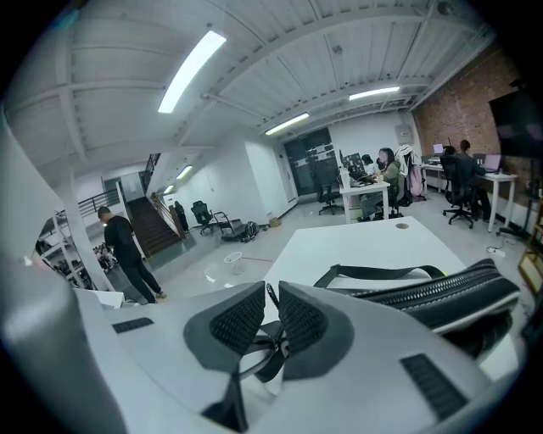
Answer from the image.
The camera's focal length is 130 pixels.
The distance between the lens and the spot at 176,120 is 1.75 m.
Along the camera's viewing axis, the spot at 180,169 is 3.94 m out.
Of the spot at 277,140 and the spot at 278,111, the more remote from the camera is the spot at 277,140.
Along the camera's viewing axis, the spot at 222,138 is 3.16 m out.
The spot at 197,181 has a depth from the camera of 4.32 m.
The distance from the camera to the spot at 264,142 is 3.65 m.
